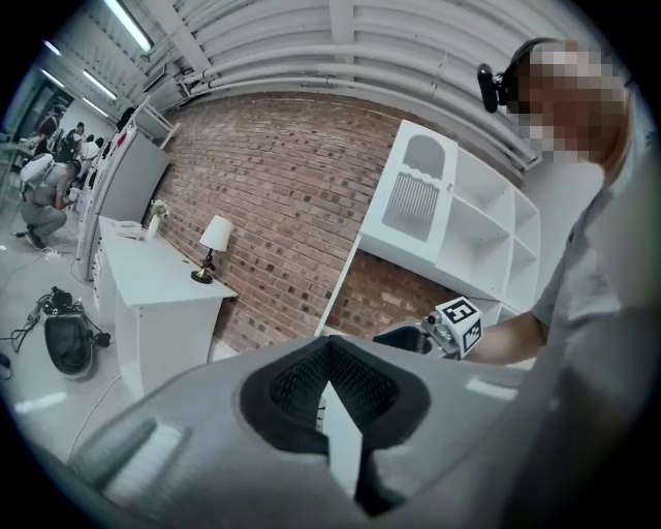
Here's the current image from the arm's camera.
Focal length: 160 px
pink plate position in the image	No pink plate in this image.
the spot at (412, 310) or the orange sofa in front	Orange sofa not found.
